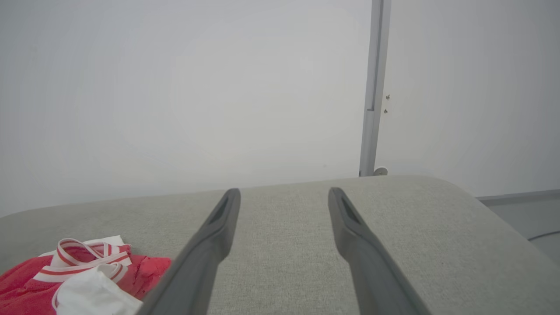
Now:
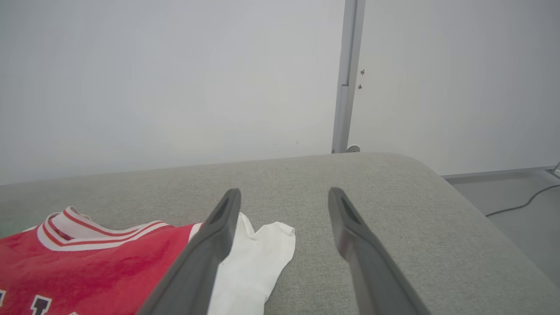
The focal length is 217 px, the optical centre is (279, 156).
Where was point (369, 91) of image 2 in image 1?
[394, 117]
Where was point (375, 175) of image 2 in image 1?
[408, 199]
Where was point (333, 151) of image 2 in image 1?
[360, 174]
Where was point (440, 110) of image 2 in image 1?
[470, 130]
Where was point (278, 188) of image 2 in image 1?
[312, 212]
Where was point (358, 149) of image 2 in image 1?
[385, 172]
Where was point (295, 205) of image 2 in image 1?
[331, 229]
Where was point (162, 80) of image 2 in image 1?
[200, 111]
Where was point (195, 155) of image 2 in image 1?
[227, 178]
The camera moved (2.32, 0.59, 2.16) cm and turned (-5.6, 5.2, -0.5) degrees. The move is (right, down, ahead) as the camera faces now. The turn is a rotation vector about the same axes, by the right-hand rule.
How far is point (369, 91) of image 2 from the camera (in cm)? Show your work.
In image 1: (394, 117)
Lens distortion: small
Corrected for the turn = (394, 117) rotated by (5.6, -5.2, 0.5) degrees = (372, 98)
Disparity in y = 98 - 91 = 7 px, too small to triangulate
Depth by eye ≈ 62.3 cm
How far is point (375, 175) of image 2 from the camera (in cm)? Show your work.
In image 1: (408, 199)
Lens distortion: small
Corrected for the turn = (408, 199) rotated by (5.6, -5.2, 0.5) degrees = (381, 177)
Disparity in x = 381 - 375 = 6 px, too small to triangulate
Depth by eye ≈ 38.5 cm
